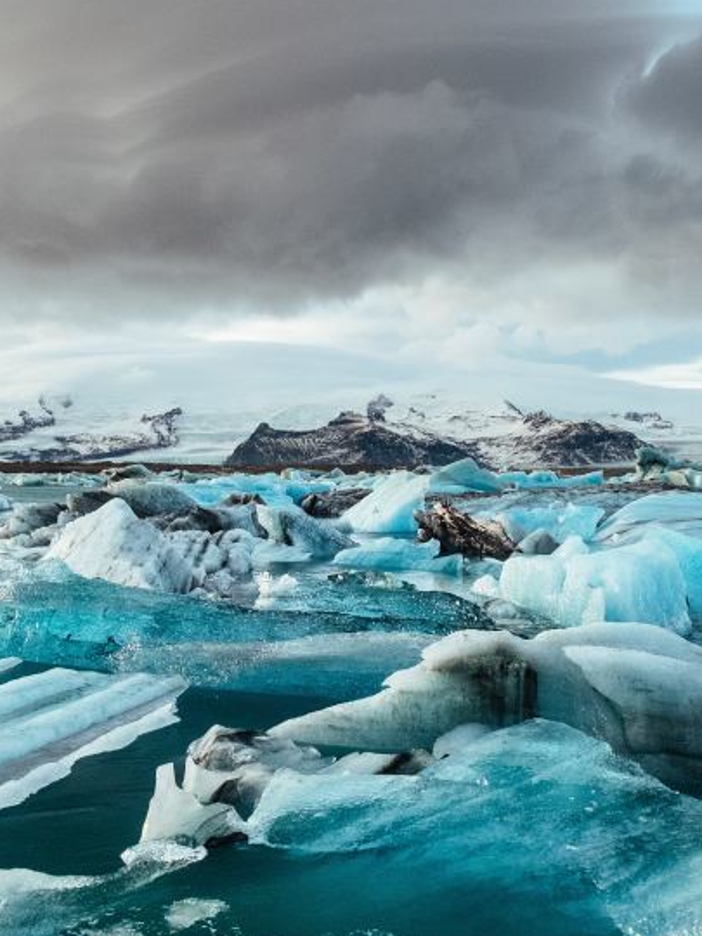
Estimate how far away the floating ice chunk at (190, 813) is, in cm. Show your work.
Opposite edges: (142, 824), (244, 824)
Actual size ≈ 37.1 cm
Size in the image = 244 - 142 = 102 px
Focal length ≈ 830 px
Distance from the camera = focal length * actual size / size in the image = 830 * 37.1 / 102 = 301.9 cm
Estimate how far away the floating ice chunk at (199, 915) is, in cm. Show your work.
Opposite edges: (165, 921), (225, 902)
Actual size ≈ 19.0 cm
Size in the image = sqrt((225 - 165)^2 + (921 - 902)^2) = 63 px
Distance from the camera = focal length * actual size / size in the image = 830 * 19.0 / 63 = 250.3 cm
